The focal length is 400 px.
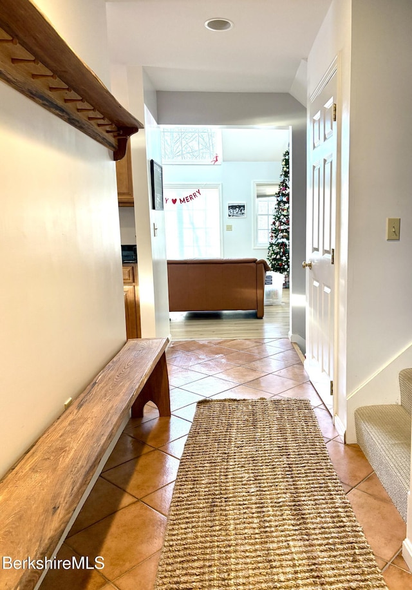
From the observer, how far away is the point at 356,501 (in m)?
1.75

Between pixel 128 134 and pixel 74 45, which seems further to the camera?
pixel 128 134

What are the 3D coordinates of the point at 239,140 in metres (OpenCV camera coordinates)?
(0.70, -3.21, 8.38)

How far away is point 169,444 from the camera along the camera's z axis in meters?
2.30

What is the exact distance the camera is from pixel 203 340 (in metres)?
4.50

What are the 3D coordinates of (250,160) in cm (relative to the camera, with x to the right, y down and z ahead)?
(96, -292, 872)

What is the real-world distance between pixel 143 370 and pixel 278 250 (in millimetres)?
5804

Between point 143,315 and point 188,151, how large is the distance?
583cm

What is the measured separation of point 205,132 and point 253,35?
5.86 metres

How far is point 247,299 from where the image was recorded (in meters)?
5.46

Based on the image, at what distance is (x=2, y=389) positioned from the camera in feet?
3.76

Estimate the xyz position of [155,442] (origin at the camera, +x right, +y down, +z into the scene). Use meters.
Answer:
(-0.29, 0.86, 2.34)

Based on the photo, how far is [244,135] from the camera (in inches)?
326

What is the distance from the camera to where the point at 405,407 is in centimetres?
216

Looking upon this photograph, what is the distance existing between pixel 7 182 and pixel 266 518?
156 centimetres

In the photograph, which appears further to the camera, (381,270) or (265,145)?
(265,145)

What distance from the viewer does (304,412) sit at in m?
2.60

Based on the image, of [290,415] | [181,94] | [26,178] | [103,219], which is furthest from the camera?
[181,94]

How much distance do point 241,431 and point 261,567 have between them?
979 millimetres

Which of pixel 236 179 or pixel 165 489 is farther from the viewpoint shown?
pixel 236 179

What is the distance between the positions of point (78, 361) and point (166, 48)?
8.37 ft

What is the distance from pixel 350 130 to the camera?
2.06 meters

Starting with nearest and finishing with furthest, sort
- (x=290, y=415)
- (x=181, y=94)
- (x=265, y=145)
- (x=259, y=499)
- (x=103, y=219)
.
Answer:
(x=259, y=499)
(x=103, y=219)
(x=290, y=415)
(x=181, y=94)
(x=265, y=145)
